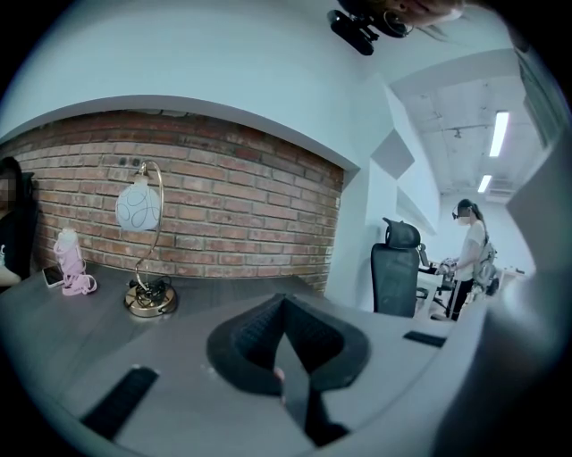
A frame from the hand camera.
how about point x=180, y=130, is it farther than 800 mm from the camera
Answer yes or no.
No.
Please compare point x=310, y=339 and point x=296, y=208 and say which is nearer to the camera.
Point x=310, y=339.
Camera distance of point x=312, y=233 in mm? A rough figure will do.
739 mm.
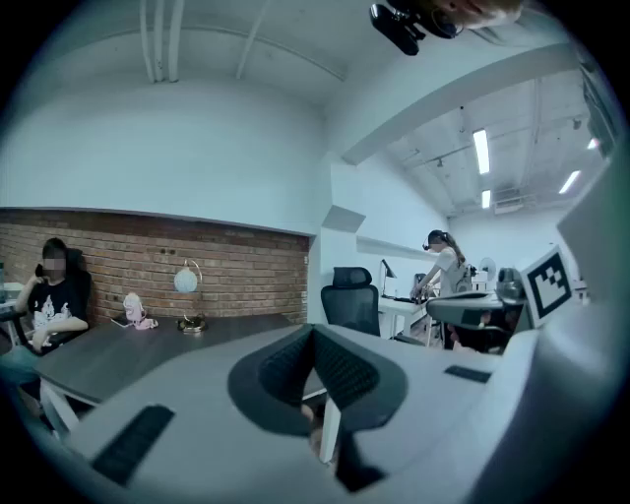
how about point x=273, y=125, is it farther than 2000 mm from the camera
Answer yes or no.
No.
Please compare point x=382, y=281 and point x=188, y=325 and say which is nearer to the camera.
Point x=188, y=325.
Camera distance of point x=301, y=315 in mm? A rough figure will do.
1237 mm.
